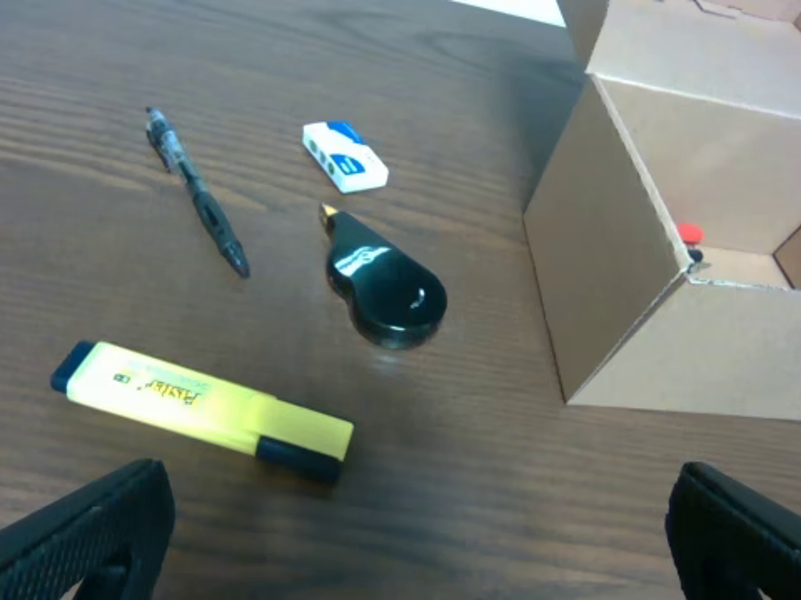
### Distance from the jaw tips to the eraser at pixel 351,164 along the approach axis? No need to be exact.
25 centimeters

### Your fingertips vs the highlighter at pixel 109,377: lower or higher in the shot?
Lower

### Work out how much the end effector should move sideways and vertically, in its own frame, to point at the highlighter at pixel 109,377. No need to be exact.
Left 12 centimeters, then down 5 centimeters

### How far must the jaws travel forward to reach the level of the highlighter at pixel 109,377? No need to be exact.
10 centimeters

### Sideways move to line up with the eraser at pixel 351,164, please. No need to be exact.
Left 4 centimeters

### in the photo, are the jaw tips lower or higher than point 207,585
Higher

